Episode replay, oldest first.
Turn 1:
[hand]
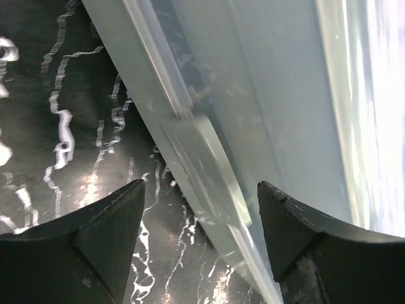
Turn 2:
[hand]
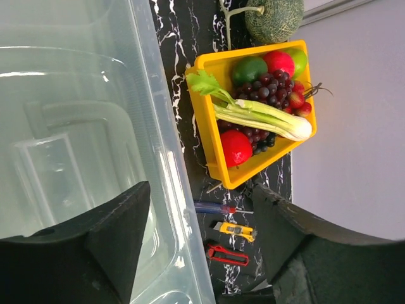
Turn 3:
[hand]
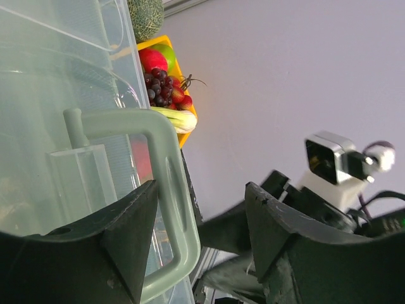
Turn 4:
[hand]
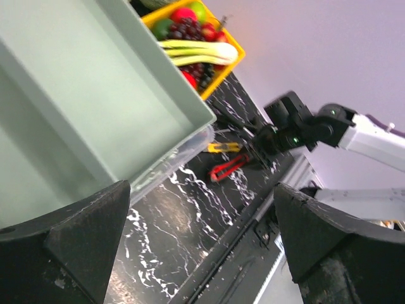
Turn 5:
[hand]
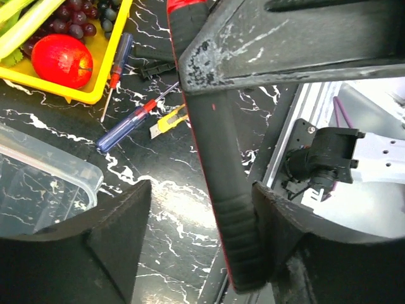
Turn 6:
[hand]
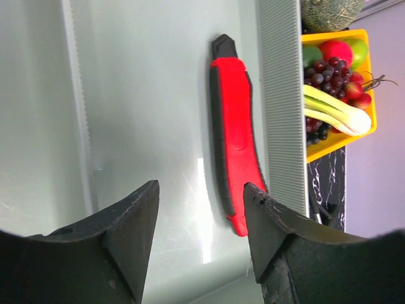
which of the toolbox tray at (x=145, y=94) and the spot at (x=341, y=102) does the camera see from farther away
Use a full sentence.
Looking at the toolbox tray at (x=145, y=94) and the spot at (x=341, y=102), the one further back is the spot at (x=341, y=102).
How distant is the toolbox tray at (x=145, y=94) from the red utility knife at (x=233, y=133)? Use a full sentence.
The distance of the red utility knife at (x=233, y=133) from the toolbox tray at (x=145, y=94) is about 0.071 m.
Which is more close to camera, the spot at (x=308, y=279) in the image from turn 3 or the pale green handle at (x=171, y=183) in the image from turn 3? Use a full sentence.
Of the two, the spot at (x=308, y=279) in the image from turn 3 and the pale green handle at (x=171, y=183) in the image from turn 3, the one nearest the camera is the spot at (x=308, y=279) in the image from turn 3.
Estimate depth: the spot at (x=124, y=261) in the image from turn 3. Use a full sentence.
The scene depth at the spot at (x=124, y=261) in the image from turn 3 is 0.088 m.
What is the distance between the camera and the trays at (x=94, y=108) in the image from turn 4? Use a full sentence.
The estimated depth of the trays at (x=94, y=108) in the image from turn 4 from the camera is 0.285 m.
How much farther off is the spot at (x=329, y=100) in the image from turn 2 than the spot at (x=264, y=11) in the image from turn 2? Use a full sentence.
The depth gap between the spot at (x=264, y=11) in the image from turn 2 and the farther spot at (x=329, y=100) in the image from turn 2 is 0.203 m.
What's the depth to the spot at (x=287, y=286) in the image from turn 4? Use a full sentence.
The photo places the spot at (x=287, y=286) in the image from turn 4 at a depth of 0.648 m.
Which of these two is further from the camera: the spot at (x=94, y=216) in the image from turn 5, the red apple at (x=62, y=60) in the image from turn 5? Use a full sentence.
Out of the spot at (x=94, y=216) in the image from turn 5 and the red apple at (x=62, y=60) in the image from turn 5, the one further from the camera is the red apple at (x=62, y=60) in the image from turn 5.
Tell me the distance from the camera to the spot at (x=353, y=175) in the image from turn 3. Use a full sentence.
The depth of the spot at (x=353, y=175) in the image from turn 3 is 0.226 m.
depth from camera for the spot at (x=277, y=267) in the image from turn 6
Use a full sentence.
The camera sees the spot at (x=277, y=267) in the image from turn 6 at a depth of 0.082 m.
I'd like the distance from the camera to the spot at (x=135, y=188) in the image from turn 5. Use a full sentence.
The spot at (x=135, y=188) in the image from turn 5 lies at roughly 0.126 m from the camera.
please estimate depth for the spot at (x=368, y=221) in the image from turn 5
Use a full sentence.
Seen from the camera, the spot at (x=368, y=221) in the image from turn 5 lies at a depth of 0.543 m.
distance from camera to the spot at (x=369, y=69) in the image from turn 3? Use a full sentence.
The distance between the lens and the spot at (x=369, y=69) in the image from turn 3 is 0.614 m.
